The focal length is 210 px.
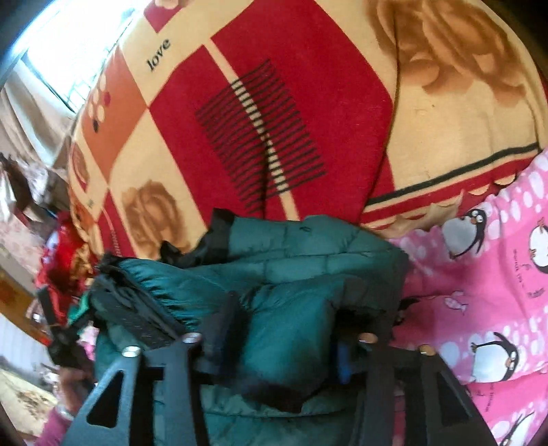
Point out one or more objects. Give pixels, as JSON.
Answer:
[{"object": "pink sleeve", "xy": [52, 427]}]

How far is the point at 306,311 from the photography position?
3.53 inches

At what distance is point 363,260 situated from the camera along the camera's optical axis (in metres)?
0.133

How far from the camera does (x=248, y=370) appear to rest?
2.95 inches

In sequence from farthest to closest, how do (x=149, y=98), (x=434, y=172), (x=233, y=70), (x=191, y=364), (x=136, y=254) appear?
1. (x=136, y=254)
2. (x=149, y=98)
3. (x=233, y=70)
4. (x=434, y=172)
5. (x=191, y=364)

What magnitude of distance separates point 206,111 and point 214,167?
0.229 feet

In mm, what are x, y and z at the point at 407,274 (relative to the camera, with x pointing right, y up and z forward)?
(114, -28, 155)

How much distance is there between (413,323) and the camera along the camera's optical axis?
137 mm

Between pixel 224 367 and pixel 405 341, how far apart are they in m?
0.142

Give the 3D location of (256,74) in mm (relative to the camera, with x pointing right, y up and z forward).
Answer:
(-19, 169, 162)

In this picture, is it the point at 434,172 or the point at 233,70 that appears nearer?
the point at 434,172

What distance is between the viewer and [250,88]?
0.565 feet

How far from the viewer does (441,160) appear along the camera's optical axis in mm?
134

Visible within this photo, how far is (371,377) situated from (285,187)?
0.608ft

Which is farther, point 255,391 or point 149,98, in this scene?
point 149,98

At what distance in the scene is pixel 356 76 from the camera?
133 mm

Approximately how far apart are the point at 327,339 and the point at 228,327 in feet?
0.140

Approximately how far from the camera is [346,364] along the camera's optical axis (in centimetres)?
6.3
